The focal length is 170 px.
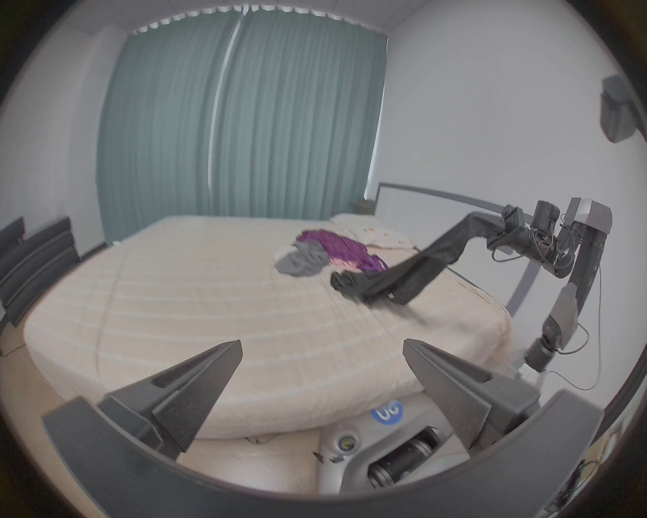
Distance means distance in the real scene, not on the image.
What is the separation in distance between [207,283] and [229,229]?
66.7 centimetres

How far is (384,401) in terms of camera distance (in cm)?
35.0

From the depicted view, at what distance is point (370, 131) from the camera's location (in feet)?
5.360

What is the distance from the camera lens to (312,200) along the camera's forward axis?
1.813 m

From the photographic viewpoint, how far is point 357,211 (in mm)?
1941

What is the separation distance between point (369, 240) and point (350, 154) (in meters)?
1.209

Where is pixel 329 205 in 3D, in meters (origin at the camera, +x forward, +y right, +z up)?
(1.927, 0.069, 0.600)

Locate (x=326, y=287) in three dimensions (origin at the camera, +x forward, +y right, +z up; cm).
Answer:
(63.0, 1.1, -10.3)

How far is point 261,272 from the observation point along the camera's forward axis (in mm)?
659

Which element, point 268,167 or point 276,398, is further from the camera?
point 268,167

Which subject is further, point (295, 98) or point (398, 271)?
point (295, 98)

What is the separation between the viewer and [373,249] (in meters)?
1.071

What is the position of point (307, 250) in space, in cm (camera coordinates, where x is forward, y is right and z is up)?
(69.2, -6.2, 3.6)

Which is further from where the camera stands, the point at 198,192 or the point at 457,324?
the point at 198,192

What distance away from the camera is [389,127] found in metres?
1.429

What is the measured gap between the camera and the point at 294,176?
165.6 centimetres

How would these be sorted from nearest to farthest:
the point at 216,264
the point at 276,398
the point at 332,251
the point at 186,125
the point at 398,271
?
the point at 276,398
the point at 398,271
the point at 216,264
the point at 332,251
the point at 186,125

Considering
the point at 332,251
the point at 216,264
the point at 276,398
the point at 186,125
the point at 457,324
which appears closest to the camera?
the point at 276,398

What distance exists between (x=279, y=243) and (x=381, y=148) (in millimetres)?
1506

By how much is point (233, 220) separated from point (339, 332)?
1276 millimetres

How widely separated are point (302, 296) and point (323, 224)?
106.9 cm

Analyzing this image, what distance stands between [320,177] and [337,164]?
24.6 cm

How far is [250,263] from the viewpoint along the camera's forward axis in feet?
2.341
